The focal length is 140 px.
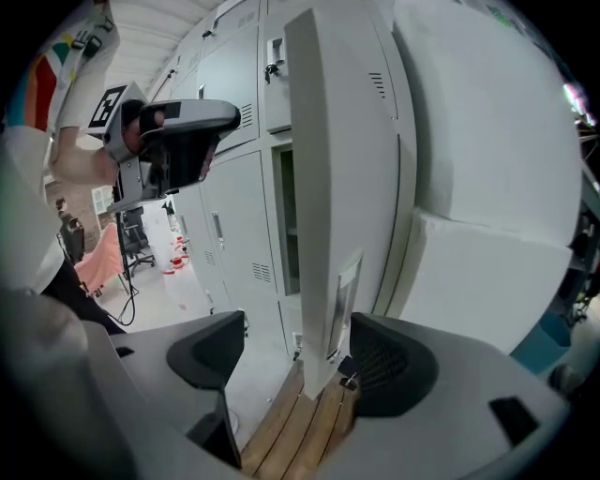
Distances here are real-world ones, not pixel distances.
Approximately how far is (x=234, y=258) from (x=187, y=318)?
0.728 meters

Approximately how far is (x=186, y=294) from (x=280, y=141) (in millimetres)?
944

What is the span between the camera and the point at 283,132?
0.264 metres

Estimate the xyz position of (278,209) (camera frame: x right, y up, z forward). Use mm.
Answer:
(-39, 75, 341)

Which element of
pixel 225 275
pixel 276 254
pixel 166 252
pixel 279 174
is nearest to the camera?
pixel 279 174

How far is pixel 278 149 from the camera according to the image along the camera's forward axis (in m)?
0.295

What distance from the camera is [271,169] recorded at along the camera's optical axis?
306 mm

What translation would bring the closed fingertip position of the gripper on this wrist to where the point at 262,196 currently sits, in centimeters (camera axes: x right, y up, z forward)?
(-7.2, 16.2, 23.4)

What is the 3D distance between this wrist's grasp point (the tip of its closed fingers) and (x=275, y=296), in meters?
0.378

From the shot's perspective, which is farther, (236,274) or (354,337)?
(236,274)

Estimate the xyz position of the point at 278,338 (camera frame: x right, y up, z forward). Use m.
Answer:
(-0.070, -0.435, 0.551)

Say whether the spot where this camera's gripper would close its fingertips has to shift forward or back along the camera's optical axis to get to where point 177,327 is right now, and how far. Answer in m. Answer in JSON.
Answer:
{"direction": "back", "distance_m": 0.056}

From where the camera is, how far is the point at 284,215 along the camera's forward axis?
35.1 cm

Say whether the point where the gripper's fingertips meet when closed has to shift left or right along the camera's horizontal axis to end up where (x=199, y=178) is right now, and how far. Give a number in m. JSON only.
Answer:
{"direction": "left", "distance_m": 0.123}

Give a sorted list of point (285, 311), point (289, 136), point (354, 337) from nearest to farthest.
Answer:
1. point (354, 337)
2. point (289, 136)
3. point (285, 311)

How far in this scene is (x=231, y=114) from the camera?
0.400 feet

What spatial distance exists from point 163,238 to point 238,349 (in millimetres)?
2126

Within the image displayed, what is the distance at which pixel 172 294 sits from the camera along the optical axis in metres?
0.687

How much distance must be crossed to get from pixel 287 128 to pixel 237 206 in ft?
0.796

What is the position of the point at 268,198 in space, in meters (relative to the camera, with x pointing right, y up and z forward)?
(-0.064, 0.103, 0.336)

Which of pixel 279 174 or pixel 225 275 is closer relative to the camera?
pixel 279 174

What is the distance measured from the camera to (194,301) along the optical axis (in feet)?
2.415

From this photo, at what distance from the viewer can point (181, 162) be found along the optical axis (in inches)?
5.34

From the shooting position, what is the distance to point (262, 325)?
0.568 meters

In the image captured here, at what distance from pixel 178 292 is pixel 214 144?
3.040ft

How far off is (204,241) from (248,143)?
0.420 m
